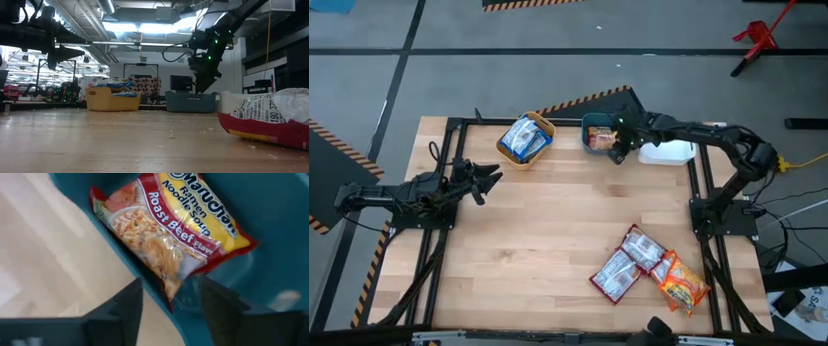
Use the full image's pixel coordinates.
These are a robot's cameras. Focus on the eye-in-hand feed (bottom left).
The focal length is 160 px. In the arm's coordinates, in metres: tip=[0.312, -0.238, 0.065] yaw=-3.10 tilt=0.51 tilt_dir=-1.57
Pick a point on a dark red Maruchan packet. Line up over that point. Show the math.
Dark red Maruchan packet: at (178, 226)
Going straight down, the gripper lands at: (166, 286)
Gap right in the picture ≈ 0.011 m
Gap up in the picture ≈ 0.053 m
Picture right, in the arm's axes = (cos(yaw), sin(yaw)) = (cos(-3.10), sin(-3.10)) = (-0.999, -0.042)
Picture up, in the arm's axes = (-sin(yaw), cos(yaw)) = (0.042, -0.999)
Move = gap right · picture right + gap up · picture up = 0.011 · (-0.999, -0.042) + 0.053 · (0.042, -0.999) = (-0.009, -0.053) m
Goal = tip + move = (0.312, -0.238) + (-0.009, -0.053) = (0.303, -0.291) m
Distance to move = √((-0.009)² + (-0.053)²) = 0.054 m
Lined up already (within 0.02 m)? 0.054 ≥ 0.02, so no
